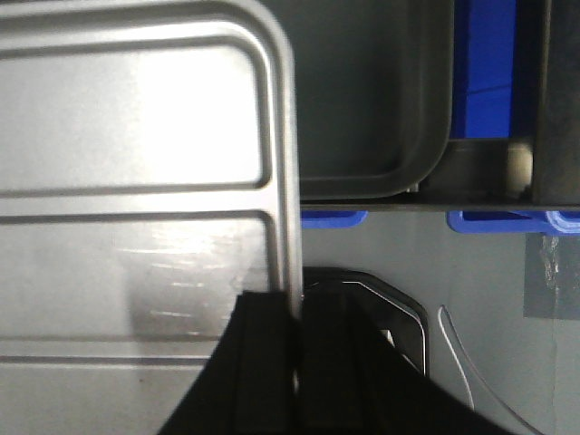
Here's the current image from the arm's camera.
Euclidean distance the spot at pixel (546,340) to the spot at pixel (245,161) (centimeters): 111
range the spot at pixel (534,63) to the spot at pixel (381,134) (centimeters): 8
the spot at pixel (245,161) camera range (centimeters): 12
farther object (the spot at pixel (546,340) | the spot at pixel (381,134)): spot at pixel (546,340)
measured distance the spot at pixel (76,332) to the spot at pixel (76,155) (centimeters): 5
the spot at pixel (534,63) z distance from camera (centimeters): 22
